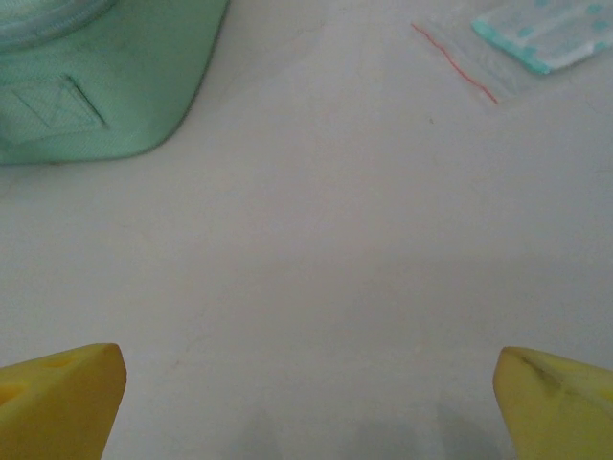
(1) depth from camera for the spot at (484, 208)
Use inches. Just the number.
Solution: 6.8
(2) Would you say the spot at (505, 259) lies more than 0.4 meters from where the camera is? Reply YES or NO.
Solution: NO.
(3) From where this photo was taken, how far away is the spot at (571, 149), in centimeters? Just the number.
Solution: 18.2
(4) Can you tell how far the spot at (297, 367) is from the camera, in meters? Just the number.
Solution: 0.151
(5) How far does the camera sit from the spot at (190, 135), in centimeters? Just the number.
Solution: 23.1
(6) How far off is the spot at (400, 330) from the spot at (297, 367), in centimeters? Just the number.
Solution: 4.4
